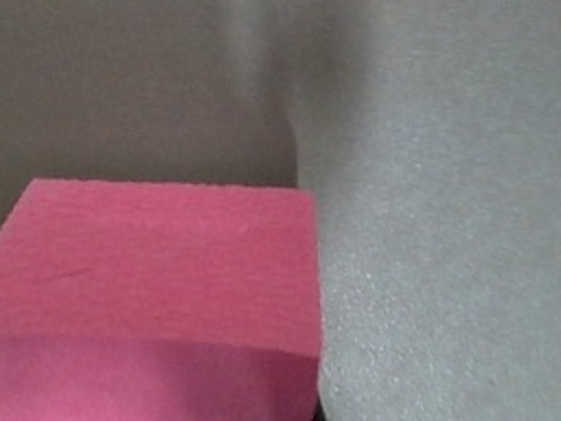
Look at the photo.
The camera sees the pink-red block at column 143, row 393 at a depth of 13 cm.
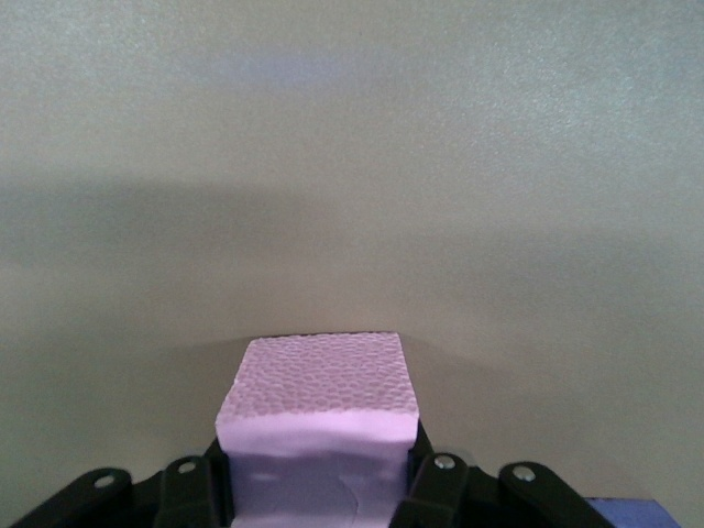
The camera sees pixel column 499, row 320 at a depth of 17 cm.
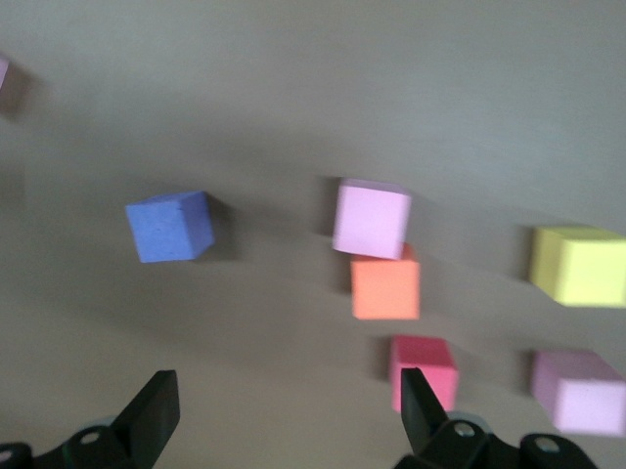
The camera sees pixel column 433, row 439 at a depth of 10 cm.
